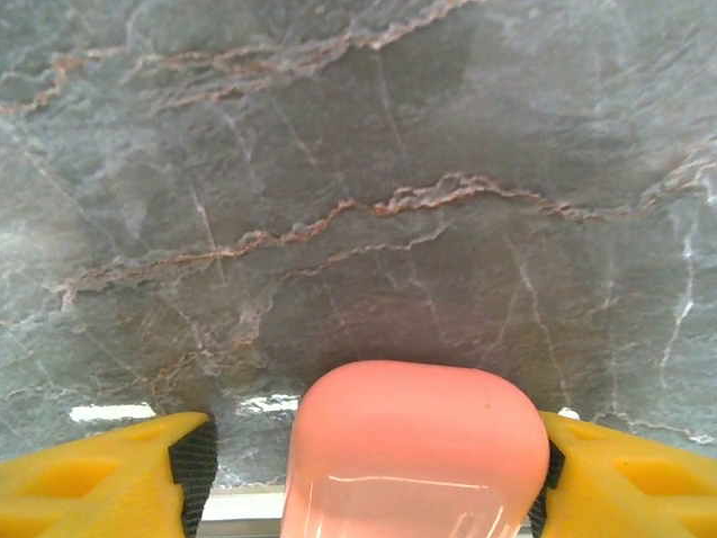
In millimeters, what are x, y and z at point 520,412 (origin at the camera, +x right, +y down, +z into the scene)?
(28, 25, 75)

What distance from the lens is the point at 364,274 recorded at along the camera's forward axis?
75 mm

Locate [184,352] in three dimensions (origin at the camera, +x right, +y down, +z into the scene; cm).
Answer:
(-3.3, 1.6, 8.3)

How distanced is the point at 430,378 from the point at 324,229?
0.032m

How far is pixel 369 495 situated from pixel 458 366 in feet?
0.093

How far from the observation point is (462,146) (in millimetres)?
64

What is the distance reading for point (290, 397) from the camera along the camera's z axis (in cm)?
8.8

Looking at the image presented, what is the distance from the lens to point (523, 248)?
2.83 inches

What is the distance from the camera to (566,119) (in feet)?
0.204

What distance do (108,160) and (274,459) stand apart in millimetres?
69

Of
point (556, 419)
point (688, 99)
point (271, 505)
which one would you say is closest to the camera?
point (688, 99)

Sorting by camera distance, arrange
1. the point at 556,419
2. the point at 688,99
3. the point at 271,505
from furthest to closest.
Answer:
1. the point at 271,505
2. the point at 556,419
3. the point at 688,99

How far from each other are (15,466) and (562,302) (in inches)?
3.64

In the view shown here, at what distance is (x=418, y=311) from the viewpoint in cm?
7.8

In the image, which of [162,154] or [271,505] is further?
[271,505]

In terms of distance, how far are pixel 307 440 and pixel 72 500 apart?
0.111 ft

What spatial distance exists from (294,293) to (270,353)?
0.014m

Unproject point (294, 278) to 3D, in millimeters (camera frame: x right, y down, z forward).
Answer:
(-11, 2, 75)

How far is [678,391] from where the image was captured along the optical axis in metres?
0.087

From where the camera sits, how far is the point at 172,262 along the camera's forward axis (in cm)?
7.4

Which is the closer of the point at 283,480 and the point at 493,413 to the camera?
the point at 493,413

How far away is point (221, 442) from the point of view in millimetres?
95
